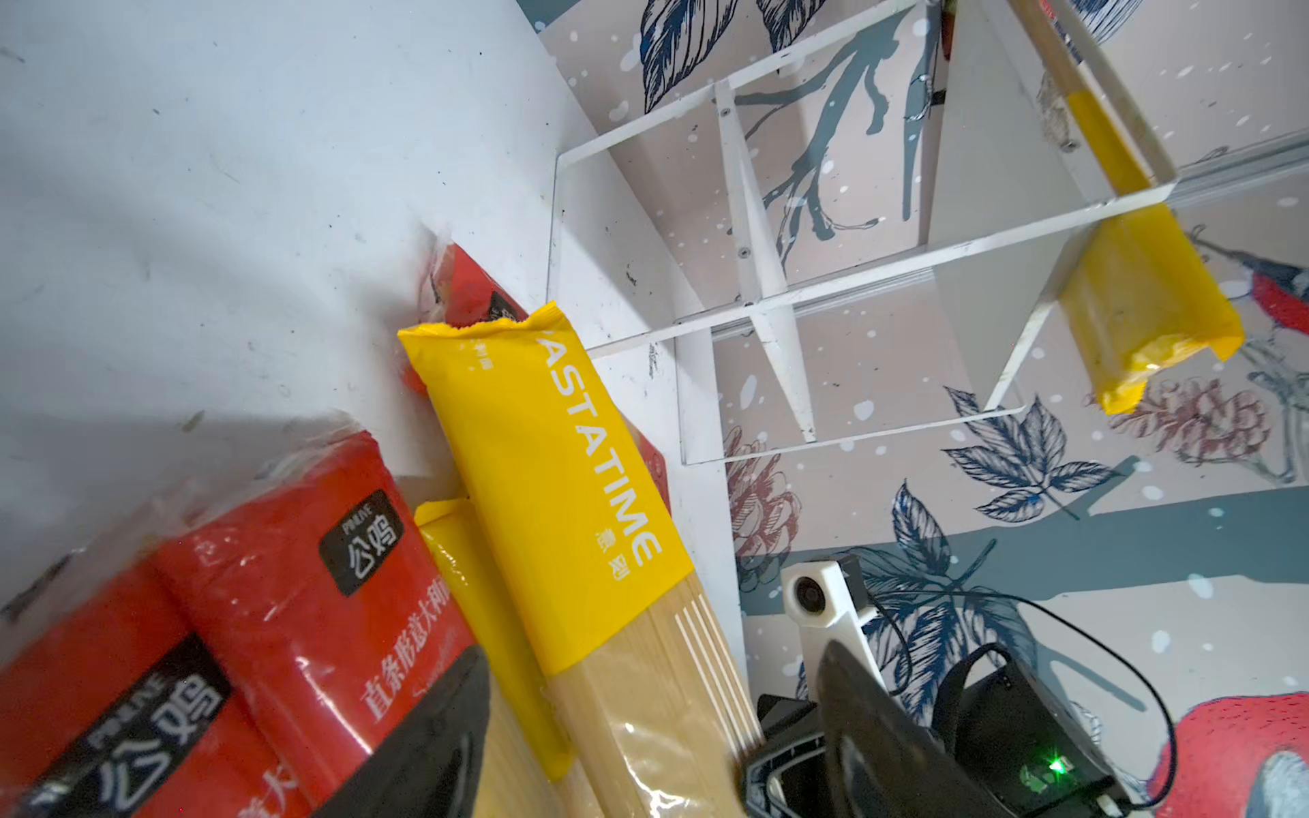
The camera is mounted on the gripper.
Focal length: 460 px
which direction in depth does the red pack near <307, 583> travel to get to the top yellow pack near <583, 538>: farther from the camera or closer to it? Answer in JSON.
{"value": "farther"}
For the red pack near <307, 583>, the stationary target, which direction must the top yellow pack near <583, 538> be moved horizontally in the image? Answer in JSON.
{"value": "left"}
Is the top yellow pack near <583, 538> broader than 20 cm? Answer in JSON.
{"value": false}
